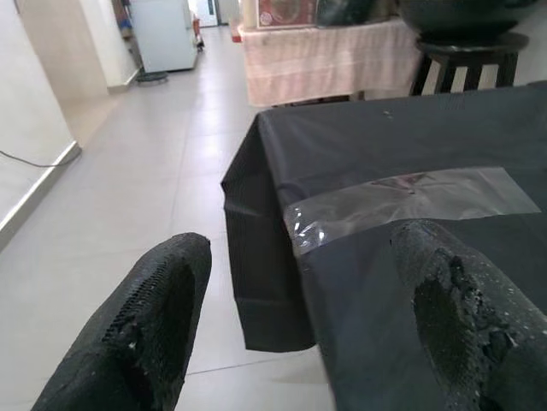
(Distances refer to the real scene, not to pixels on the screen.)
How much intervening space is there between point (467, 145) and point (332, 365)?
25.6 cm

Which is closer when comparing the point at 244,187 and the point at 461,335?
the point at 461,335

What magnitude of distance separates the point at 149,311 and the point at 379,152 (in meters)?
0.291

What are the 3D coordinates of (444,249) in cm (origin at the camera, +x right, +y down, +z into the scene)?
(3.8, 1.0, 7.7)

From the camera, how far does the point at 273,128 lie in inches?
15.25

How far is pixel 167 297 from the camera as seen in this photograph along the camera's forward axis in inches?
2.87

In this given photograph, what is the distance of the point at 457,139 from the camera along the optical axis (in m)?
0.334

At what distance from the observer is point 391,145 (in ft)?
1.092

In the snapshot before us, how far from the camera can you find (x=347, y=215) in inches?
9.72

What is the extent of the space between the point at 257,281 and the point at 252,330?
0.536 ft

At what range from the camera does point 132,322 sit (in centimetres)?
6.3

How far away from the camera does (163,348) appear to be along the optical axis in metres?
0.070

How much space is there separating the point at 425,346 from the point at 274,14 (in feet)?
3.898

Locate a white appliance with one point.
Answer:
(161, 34)

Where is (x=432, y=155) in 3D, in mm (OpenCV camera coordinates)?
(142, -45, 311)

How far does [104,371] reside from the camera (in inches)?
2.27

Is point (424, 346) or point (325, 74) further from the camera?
point (325, 74)

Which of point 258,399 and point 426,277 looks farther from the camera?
point 258,399
